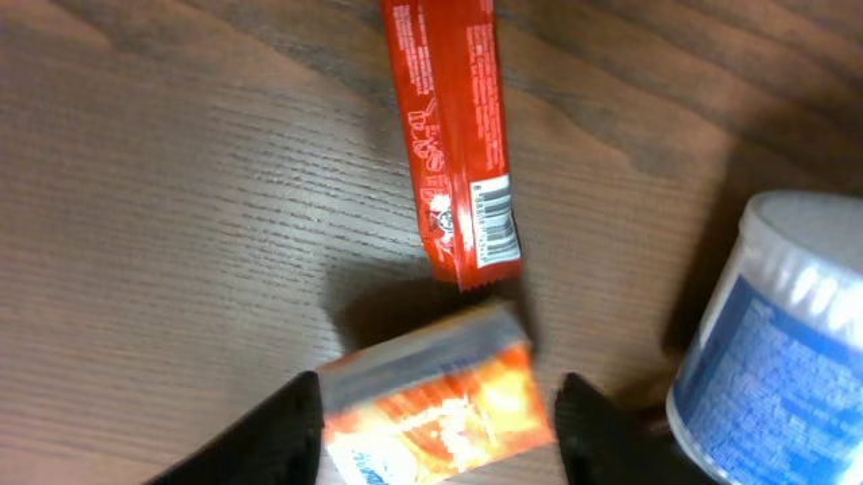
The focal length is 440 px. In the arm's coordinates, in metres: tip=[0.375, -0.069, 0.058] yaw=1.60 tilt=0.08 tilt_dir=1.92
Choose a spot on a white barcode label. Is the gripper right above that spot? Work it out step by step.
White barcode label: pixel (499, 249)
Spot straight below the gripper: (418, 257)
Error right in the image ≈ 0.026 m
Error up in the image ≈ 0.007 m
Image right, in the arm's axes = (cos(yaw), sin(yaw)) = (cos(1.60), sin(1.60)) = (-0.029, 1.000)
Image up, in the arm's axes = (-sin(yaw), cos(yaw)) = (-1.000, -0.029)
Move = error right × image right + error up × image up = 0.026 × (-0.029, 1.000) + 0.007 × (-1.000, -0.029) = (-0.008, 0.026) m
New position = tip + move = (0.375, -0.069) + (-0.008, 0.026) = (0.367, -0.043) m
Length of the move = √((-0.008)² + 0.026²) = 0.027 m
Lined up (within 0.02 m)? 0.027 ≥ 0.02, so no
